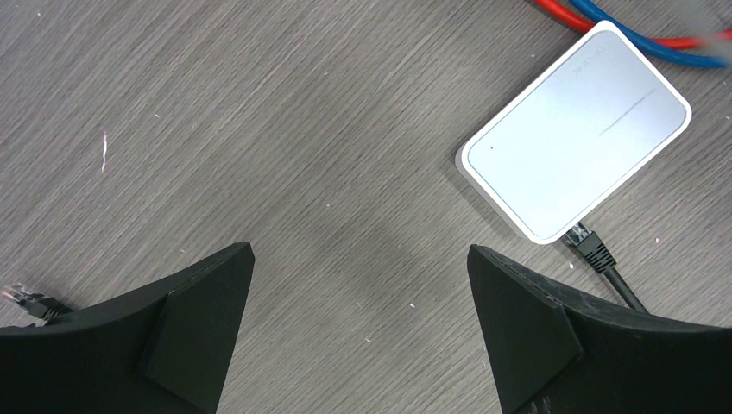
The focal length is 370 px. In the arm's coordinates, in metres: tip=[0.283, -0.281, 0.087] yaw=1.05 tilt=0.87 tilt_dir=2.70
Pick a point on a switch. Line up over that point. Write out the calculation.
Switch: at (577, 142)
Going straight down, the gripper lands at: (370, 238)
Error right in the image ≈ 0.108 m
Error up in the image ≈ 0.051 m
Image right, in the arm's axes = (cos(yaw), sin(yaw)) = (cos(1.05), sin(1.05)) = (0.498, 0.867)
Image up, in the arm's axes = (-sin(yaw), cos(yaw)) = (-0.867, 0.498)
Move = error right · image right + error up · image up = 0.108 · (0.498, 0.867) + 0.051 · (-0.867, 0.498) = (0.010, 0.119) m
Goal = tip + move = (0.283, -0.281) + (0.010, 0.119) = (0.293, -0.162) m
Length of the move = √(0.010² + 0.119²) = 0.119 m
Lined up before moving (within 0.02 m)? 0.119 ≥ 0.02, so no
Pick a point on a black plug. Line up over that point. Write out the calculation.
Black plug: at (587, 246)
Going straight down, the gripper lands at: (370, 238)
Error right in the image ≈ 0.118 m
Error up in the image ≈ -0.003 m
Image right, in the arm's axes = (cos(yaw), sin(yaw)) = (cos(1.05), sin(1.05)) = (0.498, 0.867)
Image up, in the arm's axes = (-sin(yaw), cos(yaw)) = (-0.867, 0.498)
Move = error right · image right + error up · image up = 0.118 · (0.498, 0.867) + (-0.003) · (-0.867, 0.498) = (0.061, 0.101) m
Goal = tip + move = (0.283, -0.281) + (0.061, 0.101) = (0.344, -0.180) m
Length of the move = √(0.061² + 0.101²) = 0.118 m
Lined up before moving (within 0.02 m)? 0.118 ≥ 0.02, so no
